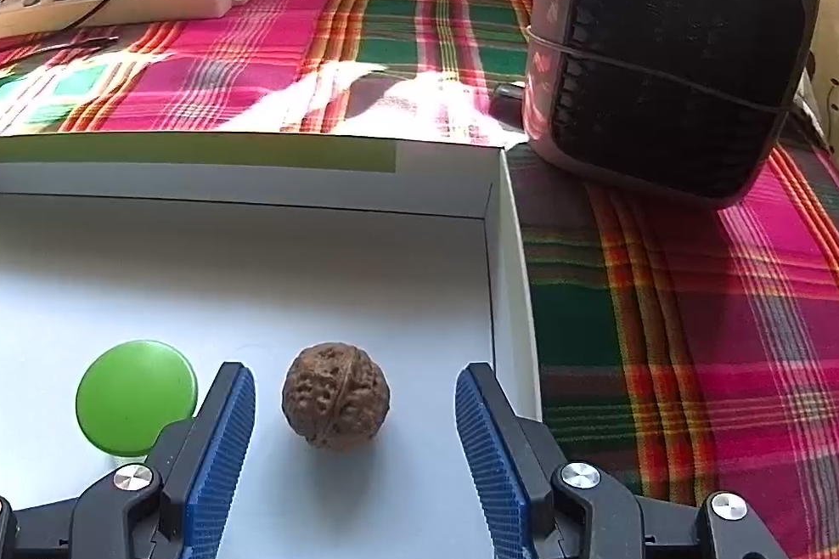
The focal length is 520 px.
Between the brown walnut and the shallow white box lid, the nearer to the camera turns out to be the brown walnut.
From the lens, the dark fan heater is about 15.3 centimeters away.
From the image, the width of the brown walnut is estimated at 2.8 centimeters.
The distance between the lens and the plaid cloth is 16.7 centimeters.
